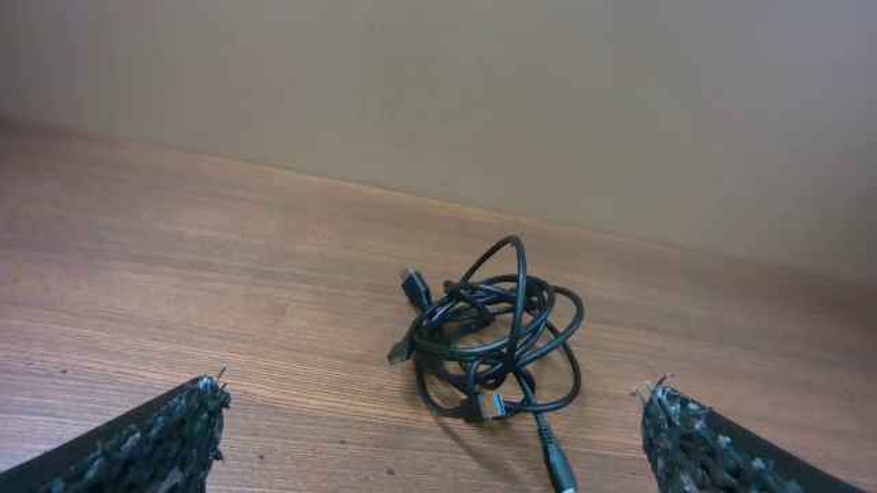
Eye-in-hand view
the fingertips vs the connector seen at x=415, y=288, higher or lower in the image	Lower.
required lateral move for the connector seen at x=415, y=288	Left.
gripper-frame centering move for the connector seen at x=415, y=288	Left 21 mm and down 134 mm.
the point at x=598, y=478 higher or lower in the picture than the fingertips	Lower.
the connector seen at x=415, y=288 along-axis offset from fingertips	269 mm.
